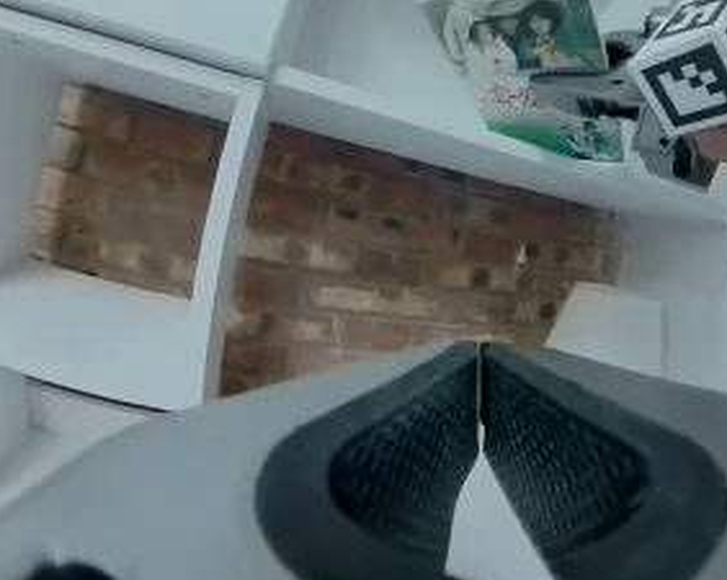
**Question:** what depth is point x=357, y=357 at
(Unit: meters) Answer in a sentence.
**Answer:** Relative to the camera, point x=357, y=357 sits at a depth of 0.670 m.

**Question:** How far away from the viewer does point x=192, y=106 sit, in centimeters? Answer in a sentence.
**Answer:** The estimated depth of point x=192, y=106 from the camera is 40.4 cm.

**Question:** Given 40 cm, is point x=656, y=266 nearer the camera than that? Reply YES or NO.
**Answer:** NO

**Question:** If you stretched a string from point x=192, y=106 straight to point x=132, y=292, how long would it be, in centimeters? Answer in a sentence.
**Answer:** The straight-line distance between point x=192, y=106 and point x=132, y=292 is 23.7 cm.

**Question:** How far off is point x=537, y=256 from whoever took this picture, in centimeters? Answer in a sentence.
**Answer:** Point x=537, y=256 appears at a camera distance of 70.5 cm.

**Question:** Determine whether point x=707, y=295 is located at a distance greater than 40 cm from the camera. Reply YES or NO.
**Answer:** YES

